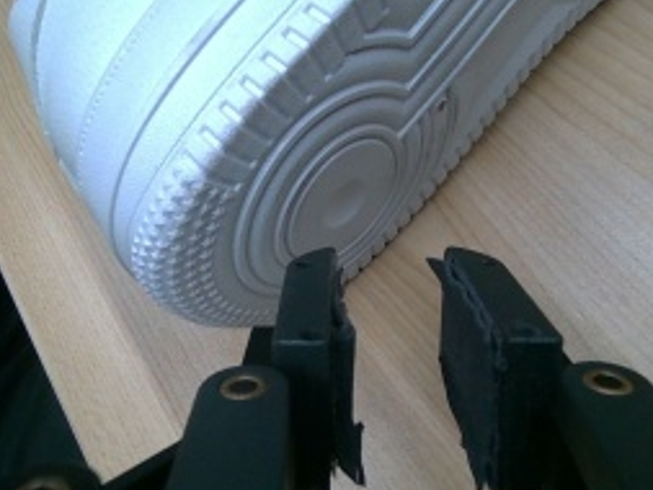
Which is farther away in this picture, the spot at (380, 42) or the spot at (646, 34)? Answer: My answer is the spot at (646, 34).
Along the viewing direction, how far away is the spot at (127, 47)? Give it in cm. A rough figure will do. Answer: Close to 11cm.
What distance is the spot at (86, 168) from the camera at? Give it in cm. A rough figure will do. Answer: The depth is 11cm.
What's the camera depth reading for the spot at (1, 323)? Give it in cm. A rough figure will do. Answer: Depth: 29cm.
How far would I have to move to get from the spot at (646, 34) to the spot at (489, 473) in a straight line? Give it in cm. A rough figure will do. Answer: 15cm or so.
